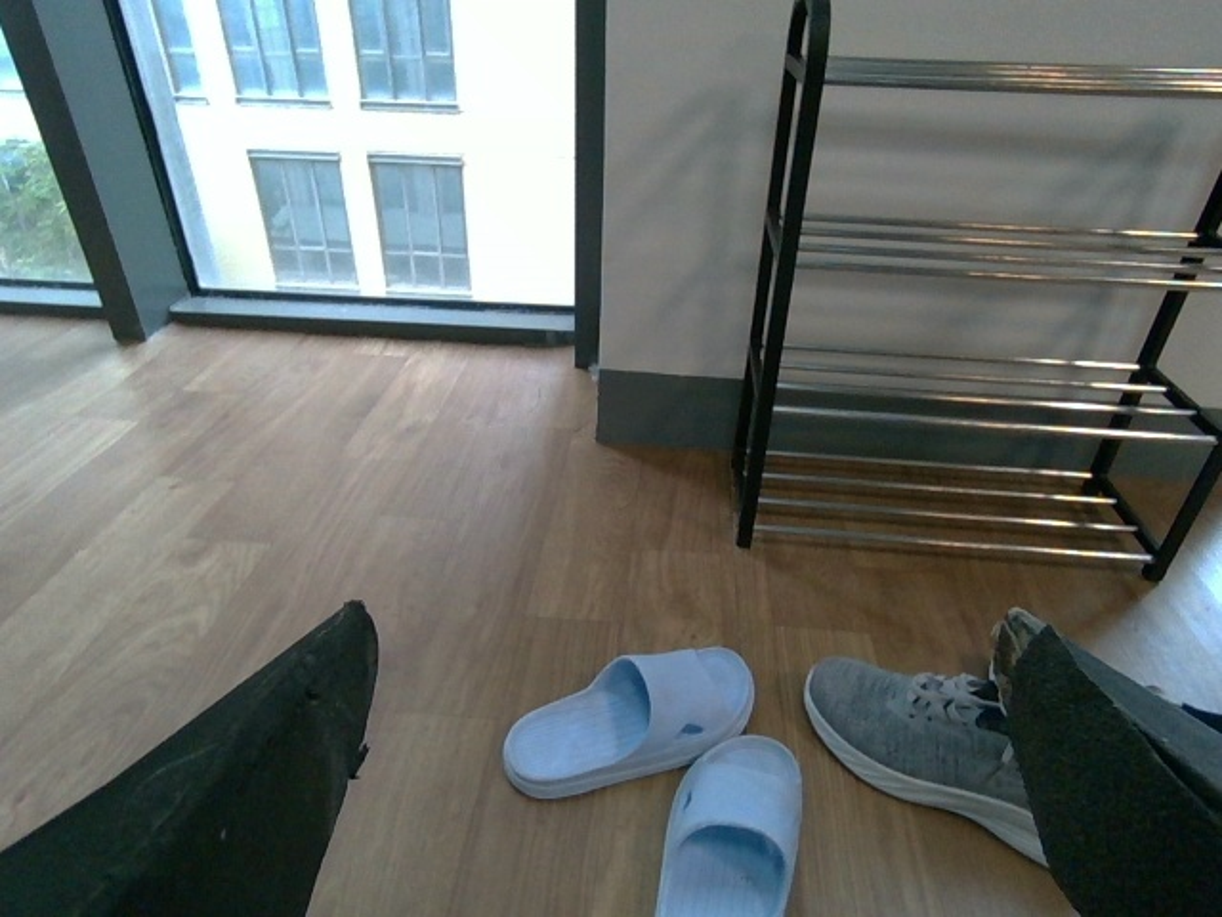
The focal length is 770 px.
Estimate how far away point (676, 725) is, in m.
0.645
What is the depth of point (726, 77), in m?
0.791
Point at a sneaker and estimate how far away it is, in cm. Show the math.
Position in the image: (923, 736)
Edges: (913, 801), (969, 677)
Size in the image = √((969 − 913)² + (801 − 677)²) = 136 px
Real size ≈ 11.7 cm
Depth = focal length × real size ÷ size in the image = 770 × 11.7 ÷ 136 = 66.2 cm
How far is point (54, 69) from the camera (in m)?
1.214
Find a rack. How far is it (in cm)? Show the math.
Position in the image: (995, 505)
Edges: (759, 270), (1173, 325)
Size in the image = √((1173 − 759)² + (325 − 270)²) = 418 px
Real size ≈ 48.1 cm
Depth = focal length × real size ÷ size in the image = 770 × 48.1 ÷ 418 = 88.6 cm
